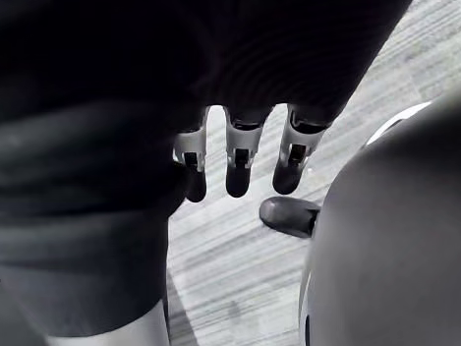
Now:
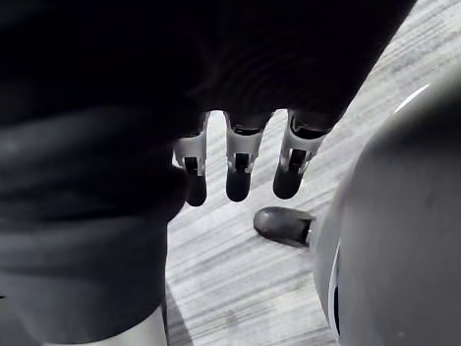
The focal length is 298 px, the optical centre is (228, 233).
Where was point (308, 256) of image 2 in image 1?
[313, 247]
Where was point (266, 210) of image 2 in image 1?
[273, 200]
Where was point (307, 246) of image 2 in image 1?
[311, 238]
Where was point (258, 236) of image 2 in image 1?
[263, 226]
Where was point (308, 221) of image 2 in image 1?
[315, 212]
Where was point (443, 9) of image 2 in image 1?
out of view
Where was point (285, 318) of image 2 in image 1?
[288, 310]
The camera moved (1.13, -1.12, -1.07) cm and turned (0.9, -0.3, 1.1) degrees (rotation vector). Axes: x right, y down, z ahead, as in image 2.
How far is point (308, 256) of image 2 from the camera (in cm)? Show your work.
In image 1: (313, 247)
Lens distortion: small
Corrected for the turn = (313, 247) rotated by (-0.9, 0.3, -1.1) degrees = (315, 250)
Disparity in x = 315 − 308 = 7 px, too small to triangulate
Depth ≈ 59.2 cm
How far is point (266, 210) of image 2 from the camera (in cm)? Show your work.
In image 1: (273, 200)
Lens distortion: small
Corrected for the turn = (273, 200) rotated by (-0.9, 0.3, -1.1) degrees = (274, 204)
Disparity in x = 274 − 266 = 8 px, too small to triangulate
Depth ≈ 59.4 cm
